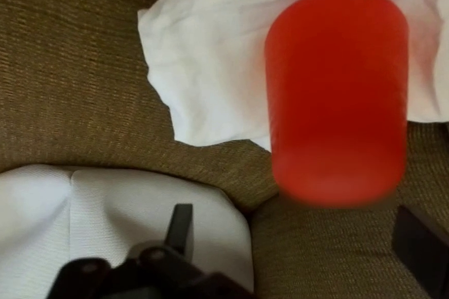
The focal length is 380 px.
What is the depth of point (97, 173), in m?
0.359
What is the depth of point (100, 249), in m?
0.327
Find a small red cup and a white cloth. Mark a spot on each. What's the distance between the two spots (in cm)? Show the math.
Small red cup: at (335, 52), depth ~ 16.4 cm
White cloth: at (203, 28), depth ~ 20.4 cm
Gap across the image ~ 6.5 cm
Depth gap = 20.4 - 16.4 = 4.0 cm
Total distance = sqrt(gap across the image**2 + depth gap**2) = sqrt(6.5**2 + 4.0**2) = 7.6 cm
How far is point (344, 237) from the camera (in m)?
0.372
